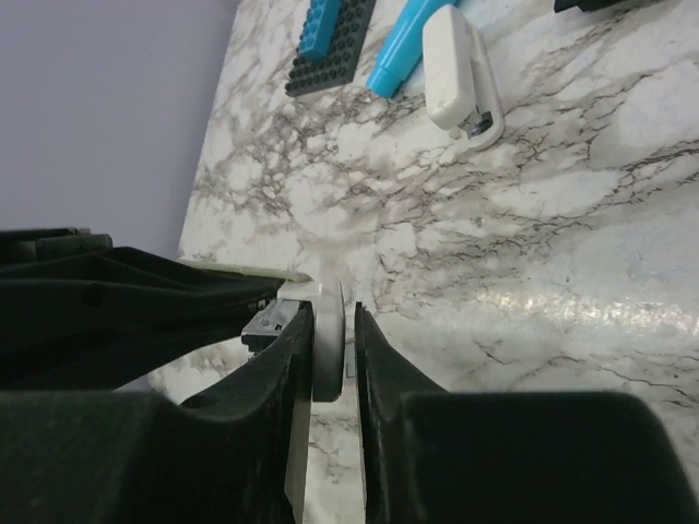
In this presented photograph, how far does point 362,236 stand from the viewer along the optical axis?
1.231ft

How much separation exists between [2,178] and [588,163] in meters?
0.76

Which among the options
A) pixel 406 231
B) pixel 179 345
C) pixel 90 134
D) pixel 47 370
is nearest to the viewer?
pixel 47 370

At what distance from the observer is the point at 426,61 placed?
0.29m

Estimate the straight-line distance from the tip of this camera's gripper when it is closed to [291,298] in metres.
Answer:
0.03

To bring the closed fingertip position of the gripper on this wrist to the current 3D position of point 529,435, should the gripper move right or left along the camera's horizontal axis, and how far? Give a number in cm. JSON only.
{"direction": "right", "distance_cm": 1.9}

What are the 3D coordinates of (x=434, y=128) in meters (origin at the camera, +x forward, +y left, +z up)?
(0.336, -0.064, 0.107)

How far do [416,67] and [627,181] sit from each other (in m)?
0.21

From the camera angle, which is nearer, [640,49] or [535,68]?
[640,49]

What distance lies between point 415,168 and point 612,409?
12.71 inches

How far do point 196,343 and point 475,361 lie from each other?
0.555 feet

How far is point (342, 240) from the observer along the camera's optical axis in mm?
395

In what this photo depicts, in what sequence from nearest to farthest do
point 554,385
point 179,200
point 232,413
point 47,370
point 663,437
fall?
point 663,437
point 232,413
point 47,370
point 554,385
point 179,200

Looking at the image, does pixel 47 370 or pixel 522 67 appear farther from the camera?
pixel 522 67

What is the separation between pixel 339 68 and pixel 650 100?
12.07 inches

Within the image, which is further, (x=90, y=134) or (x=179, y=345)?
(x=90, y=134)

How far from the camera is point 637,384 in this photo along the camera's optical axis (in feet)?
0.65

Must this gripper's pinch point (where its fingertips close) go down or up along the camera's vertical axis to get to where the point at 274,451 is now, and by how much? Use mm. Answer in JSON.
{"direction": "down", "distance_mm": 19}

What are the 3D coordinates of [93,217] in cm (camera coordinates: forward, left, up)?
(70.1, 42.7, 7.7)

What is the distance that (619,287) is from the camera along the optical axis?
0.699 ft

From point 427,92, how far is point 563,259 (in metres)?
0.14

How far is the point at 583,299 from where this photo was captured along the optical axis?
0.23 meters

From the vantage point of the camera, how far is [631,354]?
203 millimetres

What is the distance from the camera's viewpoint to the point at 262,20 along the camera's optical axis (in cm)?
68.2

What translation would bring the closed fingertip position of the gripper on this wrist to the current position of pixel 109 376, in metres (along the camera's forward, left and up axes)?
(0.005, 0.082, -0.021)

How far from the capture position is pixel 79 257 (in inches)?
6.65

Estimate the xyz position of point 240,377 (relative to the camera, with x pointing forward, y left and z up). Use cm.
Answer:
(9.0, 2.3, -2.4)
